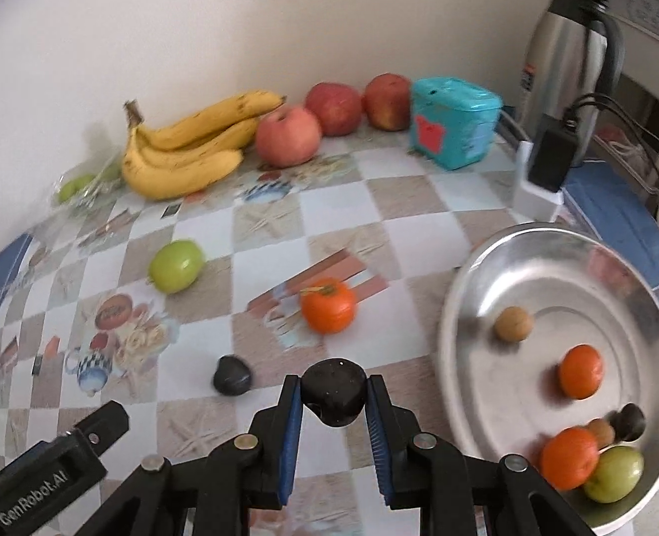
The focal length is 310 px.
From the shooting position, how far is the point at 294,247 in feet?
0.83

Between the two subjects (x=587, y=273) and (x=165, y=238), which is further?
(x=165, y=238)

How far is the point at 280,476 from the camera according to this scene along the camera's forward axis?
2.46 inches

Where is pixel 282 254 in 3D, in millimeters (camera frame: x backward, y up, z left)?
(-252, 12, 39)

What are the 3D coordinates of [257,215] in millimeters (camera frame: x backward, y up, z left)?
(-284, 51, 68)

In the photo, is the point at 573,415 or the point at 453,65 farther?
the point at 453,65

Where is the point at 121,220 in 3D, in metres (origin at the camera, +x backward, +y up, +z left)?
(-0.326, 0.069, 0.266)

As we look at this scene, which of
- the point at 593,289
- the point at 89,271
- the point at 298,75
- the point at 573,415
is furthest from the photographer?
the point at 298,75

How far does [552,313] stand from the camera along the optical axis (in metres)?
0.19

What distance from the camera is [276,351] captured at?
20.0cm

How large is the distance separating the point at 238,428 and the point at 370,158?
0.29 metres

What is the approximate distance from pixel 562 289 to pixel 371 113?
296 millimetres

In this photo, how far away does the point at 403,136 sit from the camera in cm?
35.7

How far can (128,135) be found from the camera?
313mm

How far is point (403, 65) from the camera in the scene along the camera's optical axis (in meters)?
0.38

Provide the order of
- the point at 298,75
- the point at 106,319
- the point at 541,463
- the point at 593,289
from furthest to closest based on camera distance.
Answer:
1. the point at 298,75
2. the point at 106,319
3. the point at 593,289
4. the point at 541,463

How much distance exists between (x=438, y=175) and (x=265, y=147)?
184 millimetres

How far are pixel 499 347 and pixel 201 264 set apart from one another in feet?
0.78

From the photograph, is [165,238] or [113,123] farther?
[113,123]

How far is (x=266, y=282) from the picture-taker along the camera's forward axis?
0.24m

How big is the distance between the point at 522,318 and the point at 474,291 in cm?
3.8

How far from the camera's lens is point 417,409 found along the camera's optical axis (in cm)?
16.7

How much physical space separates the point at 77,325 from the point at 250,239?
21.0 cm
